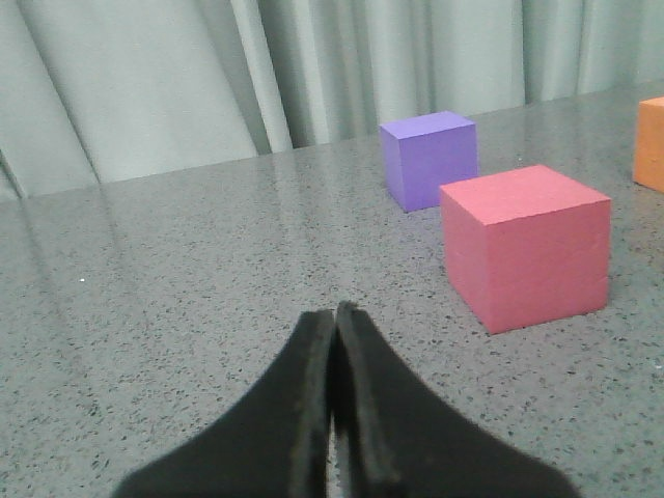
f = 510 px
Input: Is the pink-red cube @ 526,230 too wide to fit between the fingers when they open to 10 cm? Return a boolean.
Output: False
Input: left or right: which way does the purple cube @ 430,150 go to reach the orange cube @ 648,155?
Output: Right.
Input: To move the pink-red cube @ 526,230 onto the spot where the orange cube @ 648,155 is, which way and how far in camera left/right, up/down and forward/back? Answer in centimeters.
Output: Right 13.6 cm; up 5.2 cm; forward 13.4 cm.
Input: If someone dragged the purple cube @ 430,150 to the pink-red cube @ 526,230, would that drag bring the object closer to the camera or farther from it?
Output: Closer.
